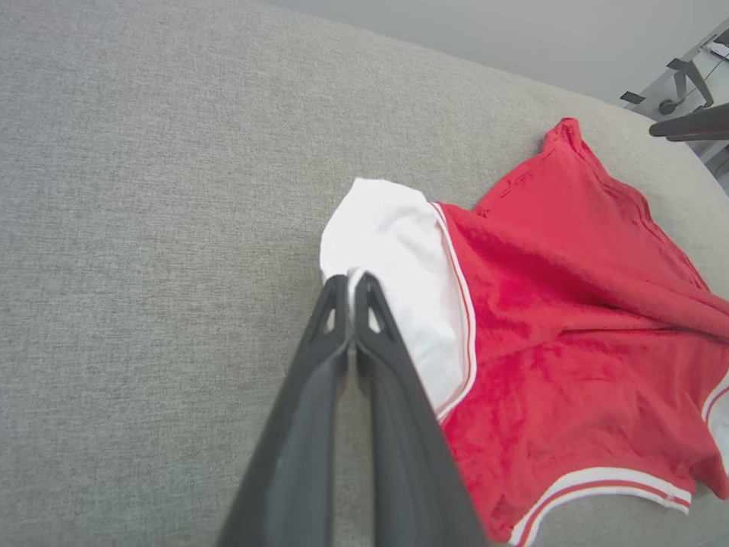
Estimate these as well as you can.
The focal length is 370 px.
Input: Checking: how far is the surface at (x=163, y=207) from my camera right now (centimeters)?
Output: Approximately 18.9 centimeters.
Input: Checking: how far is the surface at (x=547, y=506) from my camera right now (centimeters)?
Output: Approximately 21.8 centimeters.
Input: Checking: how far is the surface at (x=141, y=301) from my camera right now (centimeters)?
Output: Approximately 16.8 centimeters.
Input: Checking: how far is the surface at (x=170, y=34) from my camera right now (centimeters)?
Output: Approximately 24.8 centimeters.
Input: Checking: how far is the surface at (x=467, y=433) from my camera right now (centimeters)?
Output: Approximately 20.1 centimeters.
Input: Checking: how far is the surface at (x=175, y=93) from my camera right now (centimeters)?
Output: Approximately 22.4 centimeters.
